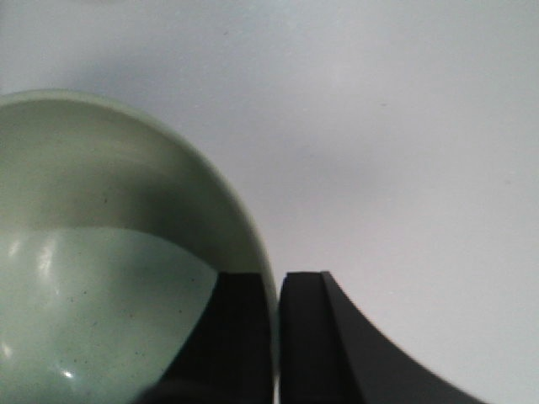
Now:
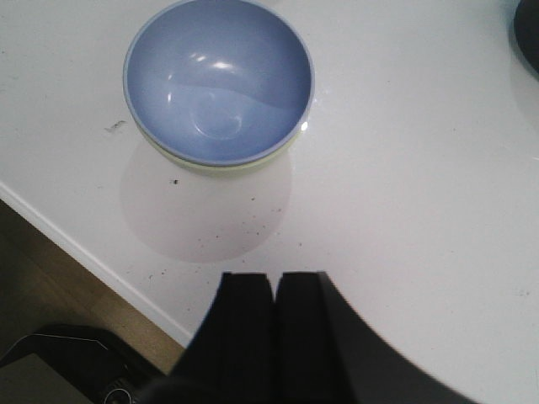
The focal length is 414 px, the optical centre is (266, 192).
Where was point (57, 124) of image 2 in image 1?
out of view
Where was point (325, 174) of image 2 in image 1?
hidden
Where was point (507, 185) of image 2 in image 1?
out of view
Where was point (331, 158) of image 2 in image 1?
hidden
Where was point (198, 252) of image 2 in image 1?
out of view
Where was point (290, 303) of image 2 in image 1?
on the gripper
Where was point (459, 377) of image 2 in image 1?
out of view
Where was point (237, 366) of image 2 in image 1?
on the gripper
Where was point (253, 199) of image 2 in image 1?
hidden
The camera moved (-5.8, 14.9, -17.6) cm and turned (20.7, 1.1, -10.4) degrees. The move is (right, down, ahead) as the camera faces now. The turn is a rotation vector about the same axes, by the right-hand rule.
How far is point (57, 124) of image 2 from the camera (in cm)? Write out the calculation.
Match in image 1: out of view, so can't triangulate
Depth ≈ 35.5 cm
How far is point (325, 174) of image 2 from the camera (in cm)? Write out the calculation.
Match in image 1: hidden, so can't triangulate
Depth ≈ 35.2 cm
